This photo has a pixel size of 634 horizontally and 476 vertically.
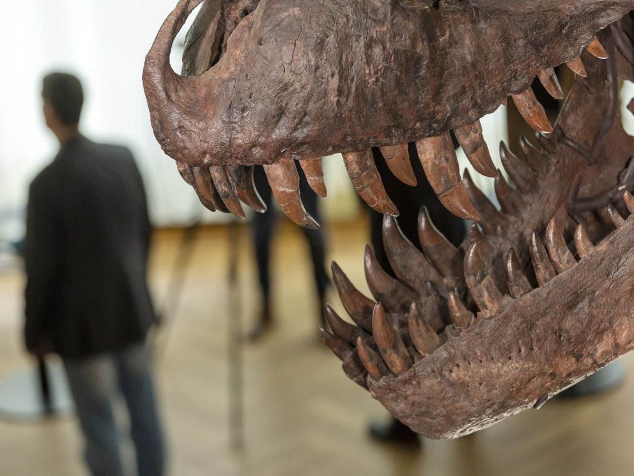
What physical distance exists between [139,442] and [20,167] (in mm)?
4484

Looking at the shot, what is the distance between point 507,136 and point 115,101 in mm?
4865

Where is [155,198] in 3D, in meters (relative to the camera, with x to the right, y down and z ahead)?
(-1.39, -0.34, 7.00)

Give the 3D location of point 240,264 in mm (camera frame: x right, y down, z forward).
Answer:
(-591, 201, 6256)

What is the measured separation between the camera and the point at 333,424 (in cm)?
374

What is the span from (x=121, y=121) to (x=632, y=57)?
599cm

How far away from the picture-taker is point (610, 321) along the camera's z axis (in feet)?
3.50

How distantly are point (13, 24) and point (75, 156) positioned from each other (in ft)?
14.6

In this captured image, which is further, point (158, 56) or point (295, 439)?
point (295, 439)

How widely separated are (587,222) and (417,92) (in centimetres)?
51

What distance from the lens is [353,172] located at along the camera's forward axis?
0.95 m

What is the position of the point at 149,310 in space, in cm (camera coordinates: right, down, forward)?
(-60, 26, 293)

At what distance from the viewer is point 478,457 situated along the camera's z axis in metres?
3.35

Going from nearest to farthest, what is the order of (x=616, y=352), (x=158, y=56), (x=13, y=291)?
(x=158, y=56)
(x=616, y=352)
(x=13, y=291)

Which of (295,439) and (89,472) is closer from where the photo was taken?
(89,472)

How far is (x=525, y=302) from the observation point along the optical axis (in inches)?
42.9

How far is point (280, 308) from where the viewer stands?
5.35m

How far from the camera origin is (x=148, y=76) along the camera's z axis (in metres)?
0.91

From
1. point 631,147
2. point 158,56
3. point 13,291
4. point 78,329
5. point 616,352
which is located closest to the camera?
point 158,56

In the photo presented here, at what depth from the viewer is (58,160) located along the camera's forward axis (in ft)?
8.81

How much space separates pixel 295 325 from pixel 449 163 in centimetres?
413

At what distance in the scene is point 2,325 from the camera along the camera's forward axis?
5383 millimetres

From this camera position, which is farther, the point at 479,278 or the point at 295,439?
the point at 295,439
